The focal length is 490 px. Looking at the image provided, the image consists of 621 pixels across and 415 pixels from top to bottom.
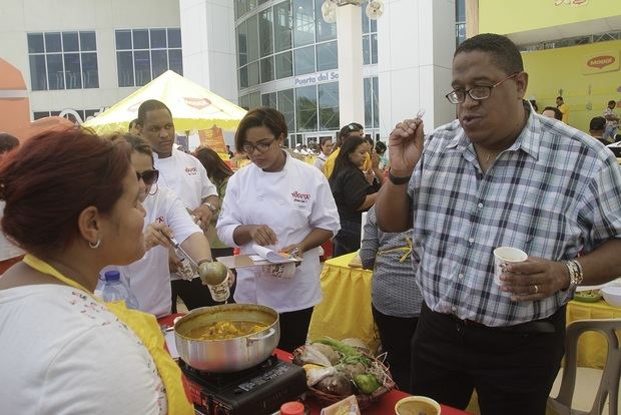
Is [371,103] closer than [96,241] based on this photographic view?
No

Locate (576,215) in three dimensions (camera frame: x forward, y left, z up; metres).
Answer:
(1.66, -0.91, -0.03)

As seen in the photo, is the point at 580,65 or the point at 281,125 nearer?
the point at 281,125

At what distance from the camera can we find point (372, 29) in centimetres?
1930

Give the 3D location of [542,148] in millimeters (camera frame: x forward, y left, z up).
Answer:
(1735, -827, 209)

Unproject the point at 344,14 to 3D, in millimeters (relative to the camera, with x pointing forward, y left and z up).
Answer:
(12695, -875, 5029)

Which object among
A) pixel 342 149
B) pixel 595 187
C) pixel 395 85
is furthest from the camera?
pixel 395 85

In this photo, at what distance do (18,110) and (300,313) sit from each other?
90.6 inches

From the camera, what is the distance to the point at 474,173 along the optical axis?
1851 millimetres

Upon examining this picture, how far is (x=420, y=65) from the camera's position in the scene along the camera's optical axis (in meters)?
15.7

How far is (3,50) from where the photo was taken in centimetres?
2648

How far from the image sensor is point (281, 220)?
2.62 metres

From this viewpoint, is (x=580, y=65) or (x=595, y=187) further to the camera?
(x=580, y=65)

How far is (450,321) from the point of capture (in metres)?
1.86

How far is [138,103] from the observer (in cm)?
798

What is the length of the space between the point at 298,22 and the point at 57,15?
14.4 m

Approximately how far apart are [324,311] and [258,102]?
22.2 meters

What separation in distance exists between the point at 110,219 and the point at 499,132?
135cm

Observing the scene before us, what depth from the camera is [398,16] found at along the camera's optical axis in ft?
52.4

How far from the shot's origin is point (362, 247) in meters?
3.01

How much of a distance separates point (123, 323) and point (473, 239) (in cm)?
126

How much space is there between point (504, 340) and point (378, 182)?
422cm

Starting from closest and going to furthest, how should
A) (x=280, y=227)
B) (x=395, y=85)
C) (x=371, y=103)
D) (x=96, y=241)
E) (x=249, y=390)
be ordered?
(x=96, y=241)
(x=249, y=390)
(x=280, y=227)
(x=395, y=85)
(x=371, y=103)
